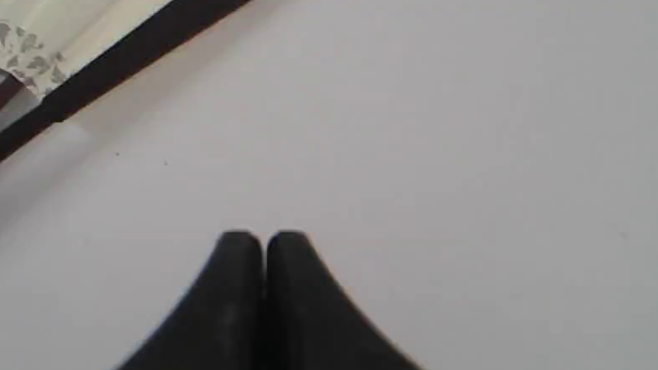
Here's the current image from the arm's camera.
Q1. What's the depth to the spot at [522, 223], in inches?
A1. Approx. 14.0 inches.

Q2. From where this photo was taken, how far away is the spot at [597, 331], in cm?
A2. Approx. 35.0 centimeters.

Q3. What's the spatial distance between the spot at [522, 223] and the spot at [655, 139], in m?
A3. Approx. 0.076 meters.

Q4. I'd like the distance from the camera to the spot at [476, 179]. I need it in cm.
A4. Approx. 35.9 centimeters.

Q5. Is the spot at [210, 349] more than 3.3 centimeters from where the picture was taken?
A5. Yes.

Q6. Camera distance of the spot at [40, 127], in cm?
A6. Approx. 32.5 centimeters.

